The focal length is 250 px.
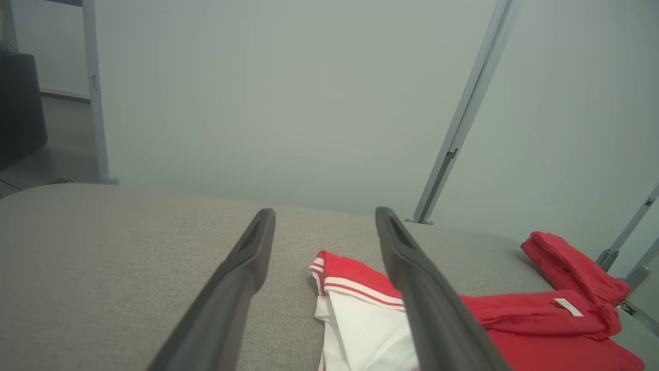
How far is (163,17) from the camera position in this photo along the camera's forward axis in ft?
1.883

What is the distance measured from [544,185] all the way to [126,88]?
1384mm

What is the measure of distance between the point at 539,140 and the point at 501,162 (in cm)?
14.5

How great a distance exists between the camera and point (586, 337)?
31.3 centimetres

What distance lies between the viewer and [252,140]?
719 millimetres

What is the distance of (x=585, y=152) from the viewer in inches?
34.92

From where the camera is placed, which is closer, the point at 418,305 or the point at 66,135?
the point at 418,305

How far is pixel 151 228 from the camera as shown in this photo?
0.341 meters

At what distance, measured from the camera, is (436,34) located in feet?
2.181

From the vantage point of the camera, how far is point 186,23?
0.585 m

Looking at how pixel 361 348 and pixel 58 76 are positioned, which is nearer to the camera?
pixel 361 348

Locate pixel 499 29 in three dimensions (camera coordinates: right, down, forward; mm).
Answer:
(474, -464, 675)

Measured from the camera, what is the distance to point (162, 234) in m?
0.333

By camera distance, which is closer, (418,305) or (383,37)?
(418,305)

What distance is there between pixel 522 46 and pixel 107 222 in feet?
3.453

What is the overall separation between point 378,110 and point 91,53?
0.742m

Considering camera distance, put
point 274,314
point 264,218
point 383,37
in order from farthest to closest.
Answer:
point 383,37
point 274,314
point 264,218

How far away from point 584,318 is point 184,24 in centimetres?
93.5

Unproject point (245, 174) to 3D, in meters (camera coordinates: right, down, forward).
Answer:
(-0.248, -0.066, 0.758)

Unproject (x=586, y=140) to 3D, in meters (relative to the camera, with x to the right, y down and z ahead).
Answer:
(0.929, -0.203, 0.865)

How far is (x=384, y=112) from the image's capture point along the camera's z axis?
736 mm

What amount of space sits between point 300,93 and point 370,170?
0.312 metres

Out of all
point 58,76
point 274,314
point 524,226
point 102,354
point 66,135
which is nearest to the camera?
point 102,354
